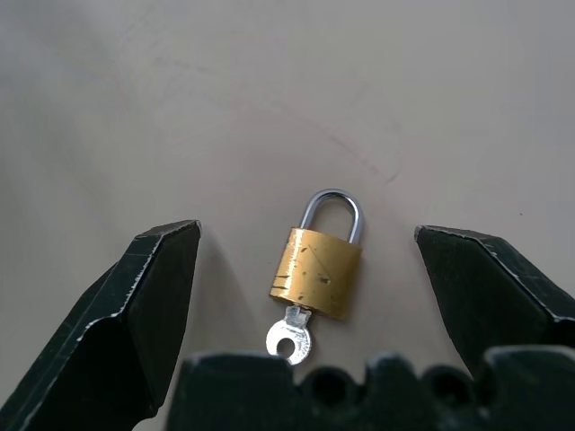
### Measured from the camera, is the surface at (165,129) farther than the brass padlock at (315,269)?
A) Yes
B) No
A) Yes

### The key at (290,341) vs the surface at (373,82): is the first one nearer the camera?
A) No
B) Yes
B) Yes

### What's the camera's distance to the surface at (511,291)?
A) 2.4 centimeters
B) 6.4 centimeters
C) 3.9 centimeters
B) 6.4 centimeters

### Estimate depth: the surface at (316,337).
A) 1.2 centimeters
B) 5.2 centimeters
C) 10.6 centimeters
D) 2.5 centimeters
C) 10.6 centimeters

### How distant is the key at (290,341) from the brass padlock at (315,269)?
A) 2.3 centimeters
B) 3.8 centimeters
A) 2.3 centimeters

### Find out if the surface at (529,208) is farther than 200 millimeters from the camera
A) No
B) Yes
A) No

